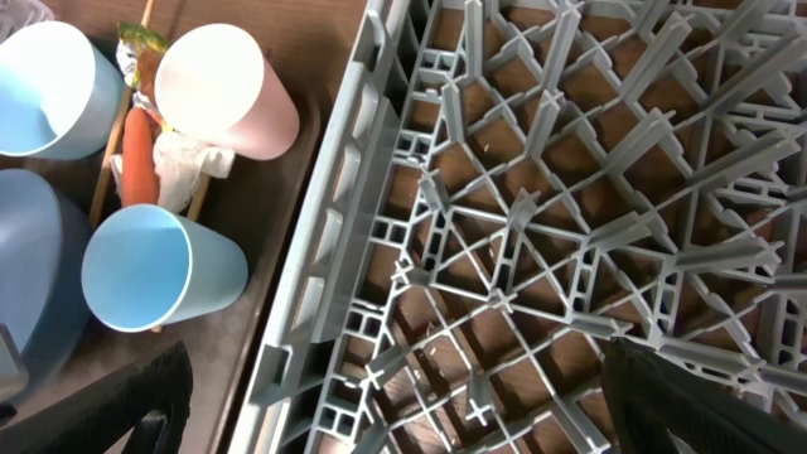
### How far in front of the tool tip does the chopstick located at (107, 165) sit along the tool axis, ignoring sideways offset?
approximately 26.2 cm

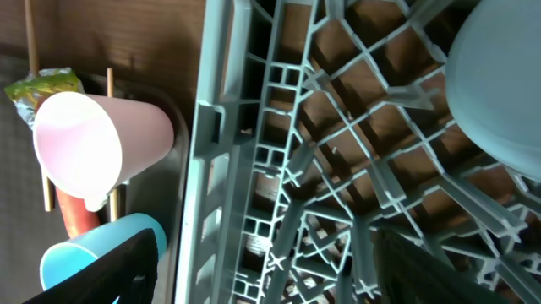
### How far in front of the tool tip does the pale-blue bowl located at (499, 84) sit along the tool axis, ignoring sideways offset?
approximately 5.8 cm

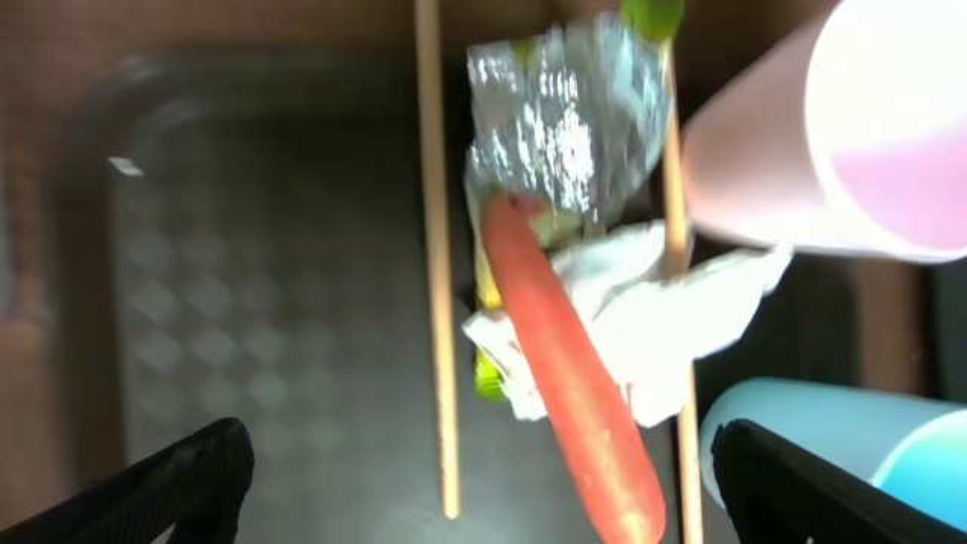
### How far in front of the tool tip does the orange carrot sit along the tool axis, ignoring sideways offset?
approximately 7.0 cm

